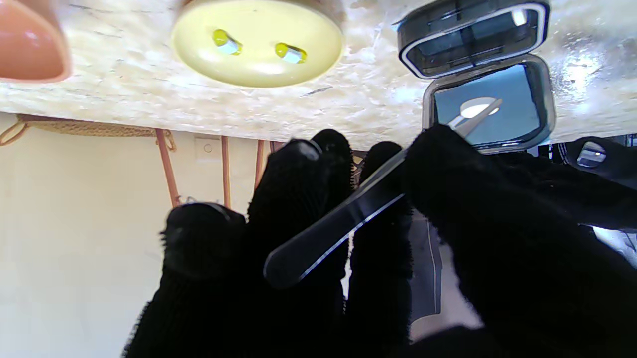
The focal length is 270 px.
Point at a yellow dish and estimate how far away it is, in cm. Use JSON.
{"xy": [253, 43], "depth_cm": 17.7}
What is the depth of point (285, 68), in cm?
20.1
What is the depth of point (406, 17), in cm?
16.3
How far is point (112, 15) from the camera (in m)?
0.152
